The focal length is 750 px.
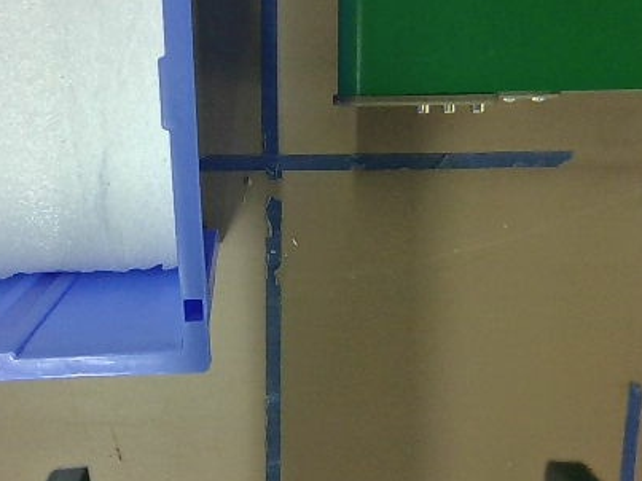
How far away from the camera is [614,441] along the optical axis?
1.743ft

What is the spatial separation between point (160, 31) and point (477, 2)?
0.166m

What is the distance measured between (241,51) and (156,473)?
28.9 cm

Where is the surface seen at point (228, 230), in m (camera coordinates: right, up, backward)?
(-0.058, 0.006, -0.462)

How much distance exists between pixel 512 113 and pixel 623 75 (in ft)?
0.269

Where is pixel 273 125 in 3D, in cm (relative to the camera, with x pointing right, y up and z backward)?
(-2.9, 7.0, -44.6)

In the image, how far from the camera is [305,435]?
50.8 centimetres

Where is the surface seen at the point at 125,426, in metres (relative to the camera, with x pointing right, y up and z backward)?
(-0.132, -0.125, -0.494)

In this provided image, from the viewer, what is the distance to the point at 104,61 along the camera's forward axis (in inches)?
15.57

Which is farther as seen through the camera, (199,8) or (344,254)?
(344,254)

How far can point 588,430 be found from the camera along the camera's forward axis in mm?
527

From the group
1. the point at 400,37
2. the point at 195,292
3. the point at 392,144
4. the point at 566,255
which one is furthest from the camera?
the point at 566,255

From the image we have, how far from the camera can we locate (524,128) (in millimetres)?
460

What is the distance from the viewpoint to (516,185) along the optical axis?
471 millimetres

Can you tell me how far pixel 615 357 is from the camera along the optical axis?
512 mm

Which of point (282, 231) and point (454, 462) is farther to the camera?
point (454, 462)

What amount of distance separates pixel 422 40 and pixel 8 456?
1.244 ft

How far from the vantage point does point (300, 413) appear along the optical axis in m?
0.503

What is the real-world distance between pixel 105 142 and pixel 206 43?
83 millimetres

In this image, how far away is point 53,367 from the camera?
326mm

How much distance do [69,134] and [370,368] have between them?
24.4 cm

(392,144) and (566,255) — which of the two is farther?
(566,255)

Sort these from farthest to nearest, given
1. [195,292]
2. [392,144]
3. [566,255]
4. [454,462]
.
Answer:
[454,462], [566,255], [392,144], [195,292]
